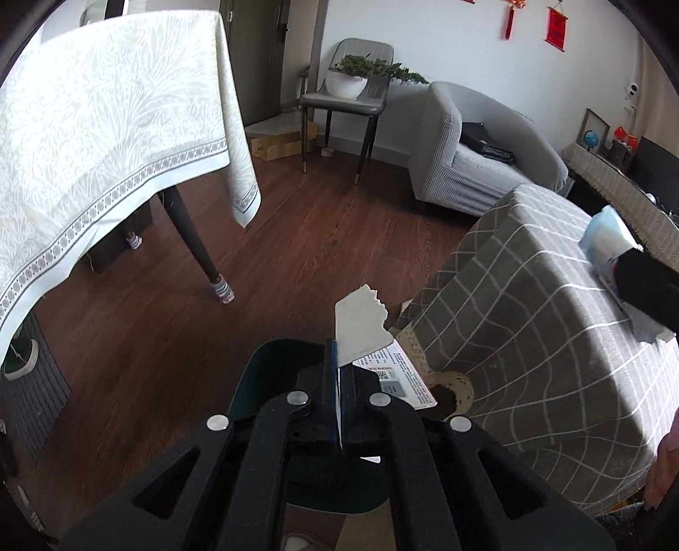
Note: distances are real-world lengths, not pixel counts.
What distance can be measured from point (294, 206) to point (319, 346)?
2.828 feet

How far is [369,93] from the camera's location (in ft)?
3.869

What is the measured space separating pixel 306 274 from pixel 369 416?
0.774 metres

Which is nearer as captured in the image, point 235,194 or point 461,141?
point 235,194

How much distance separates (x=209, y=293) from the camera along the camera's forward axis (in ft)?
2.399

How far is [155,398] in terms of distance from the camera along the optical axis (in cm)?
48.6

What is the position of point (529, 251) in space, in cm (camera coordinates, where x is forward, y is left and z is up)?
(18.6, -17.1, 2.6)

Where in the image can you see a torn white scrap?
[360,326]

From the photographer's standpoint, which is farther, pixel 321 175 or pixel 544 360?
pixel 321 175

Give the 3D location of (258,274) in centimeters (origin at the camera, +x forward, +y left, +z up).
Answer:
(80.7, 25.3, 1.9)

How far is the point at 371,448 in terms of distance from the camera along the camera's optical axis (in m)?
0.064

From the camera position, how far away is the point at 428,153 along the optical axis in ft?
3.136

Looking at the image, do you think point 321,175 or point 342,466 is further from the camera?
point 321,175

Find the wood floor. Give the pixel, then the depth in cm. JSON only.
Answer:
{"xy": [263, 237], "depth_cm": 92.9}

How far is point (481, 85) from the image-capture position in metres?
1.039

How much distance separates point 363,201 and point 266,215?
456mm

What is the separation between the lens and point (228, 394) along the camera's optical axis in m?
0.542

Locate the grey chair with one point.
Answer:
(360,51)

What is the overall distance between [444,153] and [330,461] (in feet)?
3.523

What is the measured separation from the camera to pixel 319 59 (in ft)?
3.967

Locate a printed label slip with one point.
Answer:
[402, 377]
